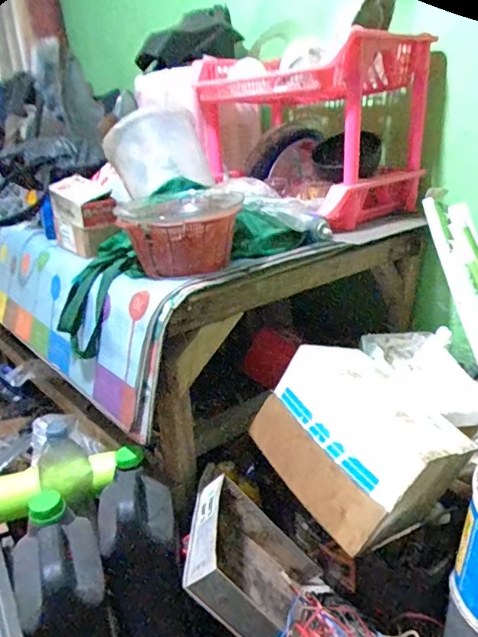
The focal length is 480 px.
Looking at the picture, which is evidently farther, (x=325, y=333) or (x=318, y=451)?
(x=325, y=333)

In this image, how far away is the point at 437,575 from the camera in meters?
0.77

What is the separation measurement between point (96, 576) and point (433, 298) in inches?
37.18

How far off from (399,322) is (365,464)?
567 millimetres

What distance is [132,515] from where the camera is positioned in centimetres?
68.7

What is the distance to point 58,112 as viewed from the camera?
1.57 metres

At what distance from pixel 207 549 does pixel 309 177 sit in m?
0.74

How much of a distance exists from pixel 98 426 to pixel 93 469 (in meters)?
0.24

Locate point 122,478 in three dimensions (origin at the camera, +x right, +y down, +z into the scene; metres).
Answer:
(-0.190, 0.261, 0.789)

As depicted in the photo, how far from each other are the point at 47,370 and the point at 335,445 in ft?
2.94

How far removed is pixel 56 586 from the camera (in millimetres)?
618

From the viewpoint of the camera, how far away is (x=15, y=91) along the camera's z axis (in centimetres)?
165.9

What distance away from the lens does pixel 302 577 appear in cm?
90.0

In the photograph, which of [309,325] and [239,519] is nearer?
[239,519]

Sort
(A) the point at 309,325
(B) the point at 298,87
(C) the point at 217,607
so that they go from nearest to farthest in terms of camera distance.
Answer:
(C) the point at 217,607, (B) the point at 298,87, (A) the point at 309,325

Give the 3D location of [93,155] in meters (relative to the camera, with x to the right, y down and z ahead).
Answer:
(-0.329, -0.369, 1.087)

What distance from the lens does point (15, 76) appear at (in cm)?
166.7

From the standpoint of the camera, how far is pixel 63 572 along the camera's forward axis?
0.62 m

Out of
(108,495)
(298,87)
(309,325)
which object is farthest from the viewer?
(309,325)

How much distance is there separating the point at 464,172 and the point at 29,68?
60.90 inches

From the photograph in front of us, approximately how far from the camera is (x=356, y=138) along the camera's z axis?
90.4cm

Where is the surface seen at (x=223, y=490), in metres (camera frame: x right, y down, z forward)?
(-0.027, 0.293, 0.821)

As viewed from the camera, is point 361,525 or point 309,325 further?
point 309,325
